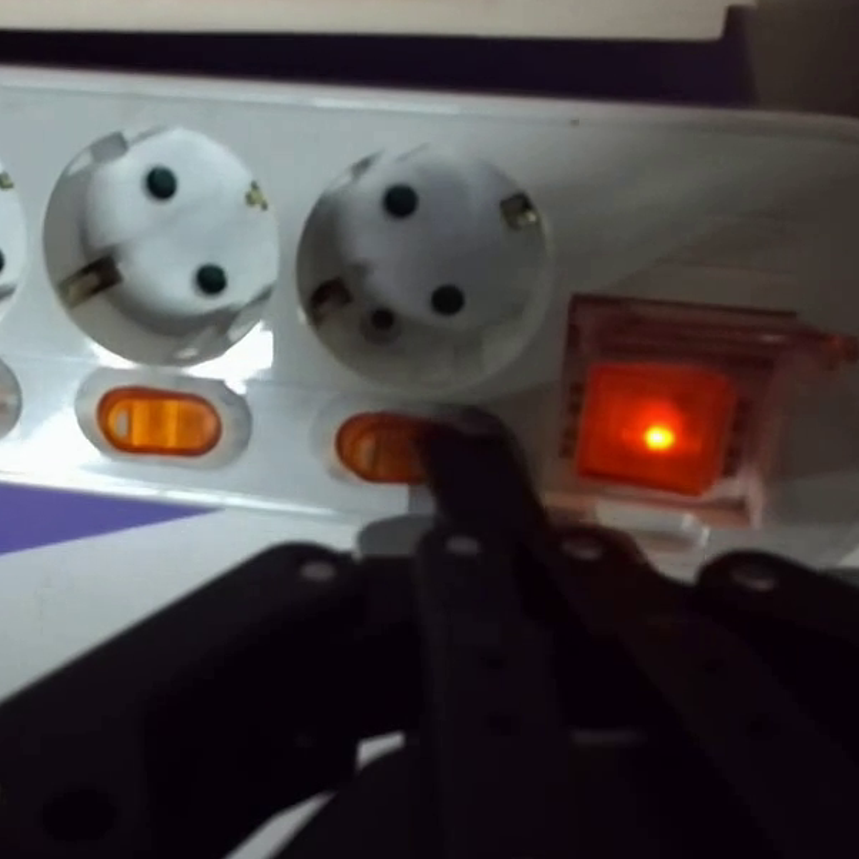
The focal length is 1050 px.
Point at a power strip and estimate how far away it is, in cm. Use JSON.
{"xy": [687, 209], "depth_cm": 15.2}
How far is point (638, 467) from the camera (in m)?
0.168
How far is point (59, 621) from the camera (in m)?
0.241
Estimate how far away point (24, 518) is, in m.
0.233
